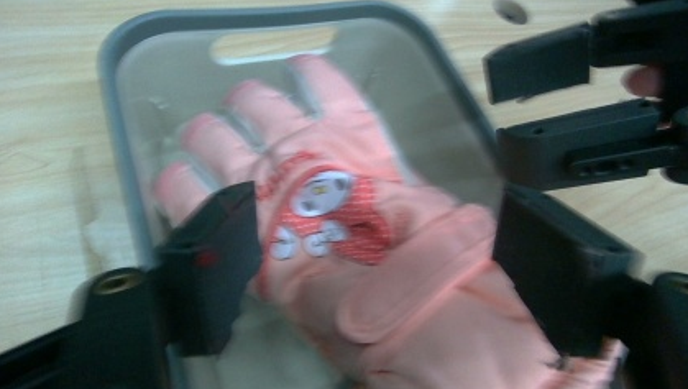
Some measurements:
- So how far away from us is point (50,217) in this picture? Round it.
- Roughly 21 centimetres.
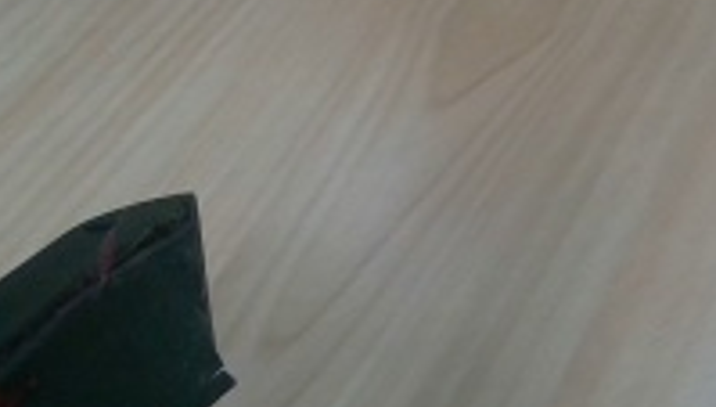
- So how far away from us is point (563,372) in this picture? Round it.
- Roughly 13 centimetres.
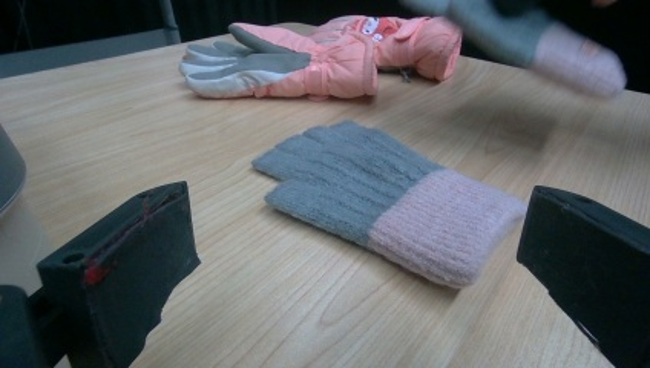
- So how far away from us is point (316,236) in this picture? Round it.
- Roughly 18 centimetres.
